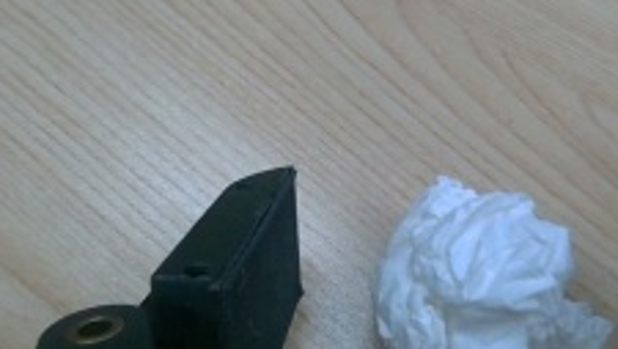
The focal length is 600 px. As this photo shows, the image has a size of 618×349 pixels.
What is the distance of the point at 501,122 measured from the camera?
12.9 cm

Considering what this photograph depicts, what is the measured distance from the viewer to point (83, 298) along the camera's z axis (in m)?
0.120

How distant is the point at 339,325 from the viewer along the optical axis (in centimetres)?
11.1

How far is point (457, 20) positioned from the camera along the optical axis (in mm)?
145

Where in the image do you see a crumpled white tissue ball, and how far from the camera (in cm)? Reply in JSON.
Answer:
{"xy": [482, 309], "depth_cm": 8.2}

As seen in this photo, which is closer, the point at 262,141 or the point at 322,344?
the point at 322,344

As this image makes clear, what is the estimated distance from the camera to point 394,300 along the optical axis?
0.090 meters

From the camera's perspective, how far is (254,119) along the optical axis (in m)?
0.135

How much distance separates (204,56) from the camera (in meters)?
0.145

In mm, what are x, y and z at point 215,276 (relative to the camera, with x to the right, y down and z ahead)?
(-10, 11, 68)

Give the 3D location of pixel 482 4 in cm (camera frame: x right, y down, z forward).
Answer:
(4.4, -4.4, 14.7)

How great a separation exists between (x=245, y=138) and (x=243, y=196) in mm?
46

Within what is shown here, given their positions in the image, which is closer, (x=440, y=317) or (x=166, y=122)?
(x=440, y=317)

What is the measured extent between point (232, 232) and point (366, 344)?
4.4 centimetres

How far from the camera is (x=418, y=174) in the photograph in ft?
0.409

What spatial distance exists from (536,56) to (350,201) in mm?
60

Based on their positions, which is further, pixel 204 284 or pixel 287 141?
pixel 287 141

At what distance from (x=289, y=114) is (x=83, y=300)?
0.179ft
